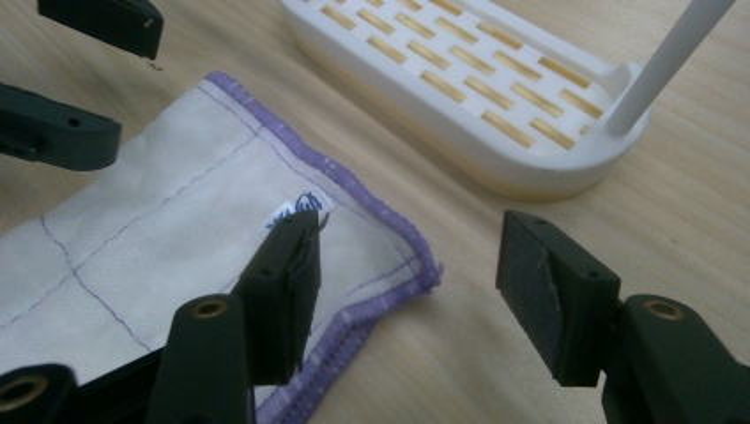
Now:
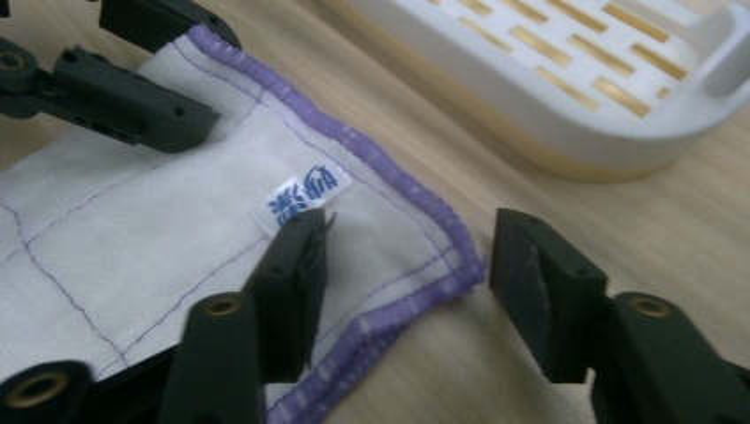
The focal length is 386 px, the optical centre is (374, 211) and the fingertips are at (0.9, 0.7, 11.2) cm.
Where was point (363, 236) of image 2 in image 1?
[345, 247]
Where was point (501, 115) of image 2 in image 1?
[457, 152]
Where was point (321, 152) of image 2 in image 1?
[307, 180]
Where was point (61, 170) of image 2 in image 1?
[94, 208]
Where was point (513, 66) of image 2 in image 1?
[463, 114]
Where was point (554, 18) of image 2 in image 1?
[499, 70]
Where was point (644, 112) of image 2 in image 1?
[570, 145]
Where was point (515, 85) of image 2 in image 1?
[464, 129]
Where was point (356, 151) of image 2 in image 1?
[336, 179]
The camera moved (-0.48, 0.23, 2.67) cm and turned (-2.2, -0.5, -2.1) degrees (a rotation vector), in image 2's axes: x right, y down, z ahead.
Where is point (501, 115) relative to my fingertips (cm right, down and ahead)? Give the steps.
Match in image 1: (457, 152)
Lens distortion: small
Corrected for the turn = (457, 152) rotated by (2.2, 0.5, 2.1) degrees = (463, 140)
Disparity in x = 463 - 501 = -38 px
Pixels from centre = 463 - 374 = 89 px
Depth = (focal length * move right - pixels from centre * move ahead) / disparity = (386 * (-0.48) - 89 * 2.67) / (-38) = (-185.28 - 237.63) / (-38) = -422.91 / (-38) = 11.1 cm
Right of the camera = (x - centre x) * depth / focal length = (501 - 374) * 11.1 / 386 = 3.7 cm
Down from the camera = (y - centre y) * depth / focal length = (115 - 211) * 11.1 / 386 = -2.8 cm
From the fingertips = (right, down, depth) - fingertips = (3.7, -2.8, 11.1) - (0.9, 0.7, 11.2) = (2.8, -3.5, -0.1) cm
Would the fingertips close on that exact spot? no
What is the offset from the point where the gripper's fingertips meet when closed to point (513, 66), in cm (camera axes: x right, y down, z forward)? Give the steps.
Match in image 1: (463, 114)
Lens distortion: small
Corrected for the turn = (463, 114) rotated by (2.2, 0.5, 2.1) degrees = (471, 101)
Disparity in x = 471 - 513 = -42 px
Pixels from centre = 471 - 374 = 97 px
Depth = (focal length * move right - pixels from centre * move ahead) / disparity = (386 * (-0.48) - 97 * 2.67) / (-42) = (-185.28 - 258.99) / (-42) = -444.27 / (-42) = 10.6 cm
Right of the camera = (x - centre x) * depth / focal length = (513 - 374) * 10.6 / 386 = 3.8 cm
Down from the camera = (y - centre y) * depth / focal length = (66 - 211) * 10.6 / 386 = -4.0 cm
From the fingertips = (right, down, depth) - fingertips = (3.8, -4.0, 10.6) - (0.9, 0.7, 11.2) = (2.9, -4.7, -0.6) cm
Would the fingertips close on that exact spot? no
